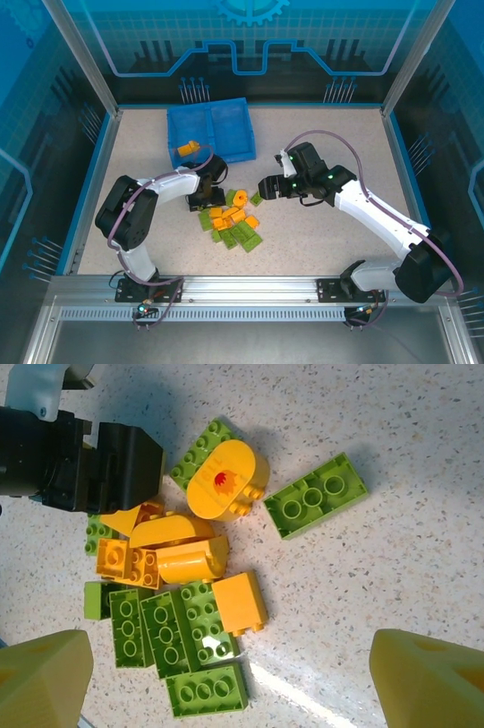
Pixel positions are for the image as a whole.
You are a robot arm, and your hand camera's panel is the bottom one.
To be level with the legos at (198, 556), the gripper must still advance 14.7 centimetres.
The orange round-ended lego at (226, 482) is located 17.0 centimetres from the end effector's fingertips.
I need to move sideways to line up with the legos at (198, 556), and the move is 2.2 centimetres to the left.
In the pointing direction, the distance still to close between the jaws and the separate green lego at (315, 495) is 15.3 centimetres.
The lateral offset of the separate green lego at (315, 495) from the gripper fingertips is 5.9 centimetres to the right.
